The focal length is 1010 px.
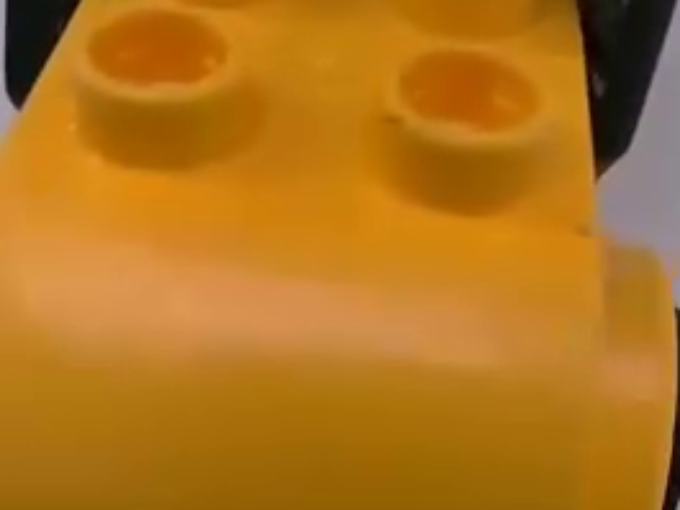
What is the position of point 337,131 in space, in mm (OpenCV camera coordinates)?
(0, -7, 58)

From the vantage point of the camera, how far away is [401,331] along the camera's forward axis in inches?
1.97

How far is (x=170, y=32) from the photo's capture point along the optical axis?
0.06m

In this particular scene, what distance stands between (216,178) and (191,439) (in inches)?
0.56

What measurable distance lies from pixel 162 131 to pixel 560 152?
0.072ft

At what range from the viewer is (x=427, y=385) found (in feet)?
0.16

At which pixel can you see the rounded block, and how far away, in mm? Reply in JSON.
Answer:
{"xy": [255, 424], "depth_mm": 49}

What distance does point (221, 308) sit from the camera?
1.96 inches

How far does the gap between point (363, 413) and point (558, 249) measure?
14mm

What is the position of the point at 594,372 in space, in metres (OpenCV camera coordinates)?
(0.013, 0.006, 0.050)

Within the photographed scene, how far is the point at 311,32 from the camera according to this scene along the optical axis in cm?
6.5

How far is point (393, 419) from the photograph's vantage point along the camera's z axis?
49mm

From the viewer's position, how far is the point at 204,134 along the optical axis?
54mm

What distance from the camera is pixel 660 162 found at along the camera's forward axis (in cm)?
16.2
